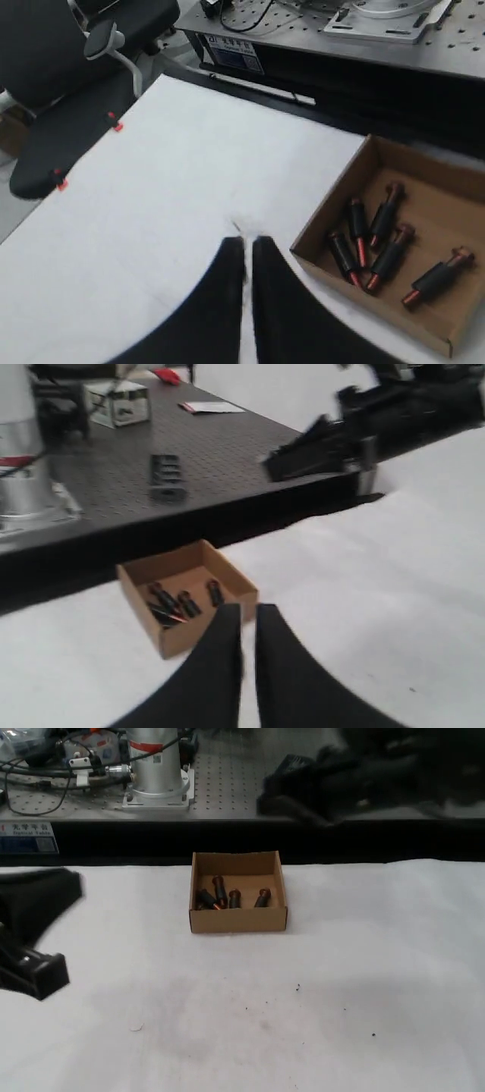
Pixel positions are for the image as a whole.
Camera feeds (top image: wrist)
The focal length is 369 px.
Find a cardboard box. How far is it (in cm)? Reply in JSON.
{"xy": [432, 205], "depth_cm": 36.9}
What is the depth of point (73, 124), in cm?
138.0
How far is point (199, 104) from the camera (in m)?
0.622
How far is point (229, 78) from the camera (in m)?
0.657
